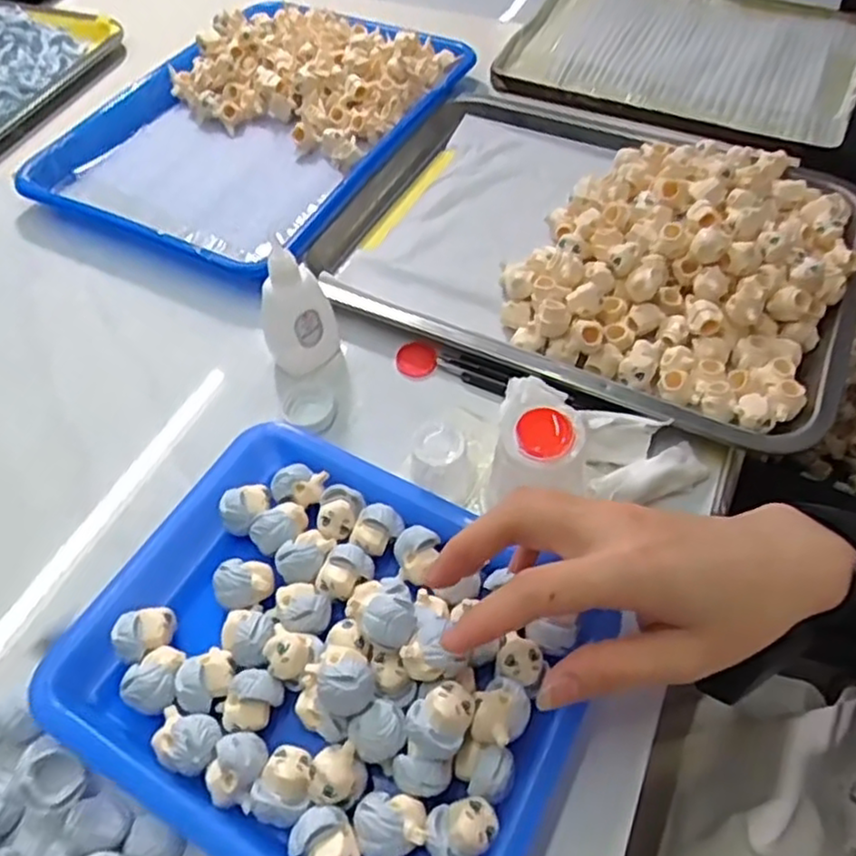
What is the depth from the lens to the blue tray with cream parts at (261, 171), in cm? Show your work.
Opposite edges: (16, 191), (473, 53)
Physical size across the line of sight ≈ 39.1 cm
Size in pixels = √((473 − 16)² + (191 − 53)²) = 477 px
Focal length ≈ 700 px
Distance = focal length × physical size / size in pixels = 700 × 39.1 / 477 = 57.4 cm
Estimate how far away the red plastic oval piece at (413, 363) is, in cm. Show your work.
Opposite edges: (394, 359), (437, 359)
Physical size across the line of sight ≈ 2.7 cm
Size in pixels = 437 − 394 = 43 px
Distance = focal length × physical size / size in pixels = 700 × 2.7 / 43 = 44.0 cm
